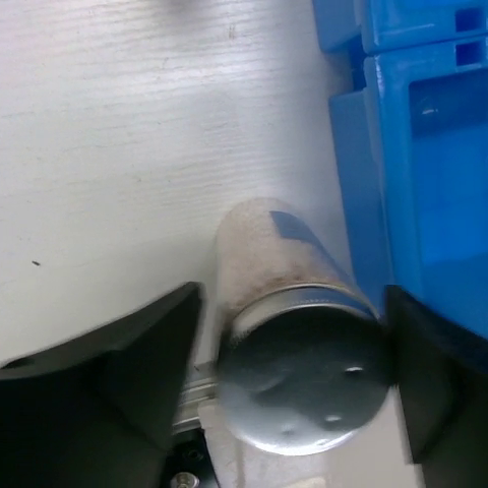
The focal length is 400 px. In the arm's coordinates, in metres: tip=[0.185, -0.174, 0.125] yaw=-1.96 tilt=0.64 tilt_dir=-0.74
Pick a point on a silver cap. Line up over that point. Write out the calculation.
Silver cap: at (290, 356)
Where the gripper would land: (290, 292)
Offset right in the image ≈ -0.008 m
Offset up in the image ≈ -0.004 m
Image right, in the arm's axes = (cos(yaw), sin(yaw)) = (cos(-1.96), sin(-1.96)) = (-0.379, -0.925)
Image up, in the arm's axes = (-sin(yaw), cos(yaw)) = (0.925, -0.379)
Move = offset right × image right + offset up × image up = -0.008 × (-0.379, -0.925) + (-0.004) × (0.925, -0.379) = (-0.001, 0.009) m
Goal = tip + move = (0.185, -0.174) + (-0.001, 0.009) = (0.184, -0.165) m
Length of the move = √((-0.001)² + 0.009²) = 0.009 m
Lined up before the move (within 0.02 m)? 0.009 < 0.02, so yes
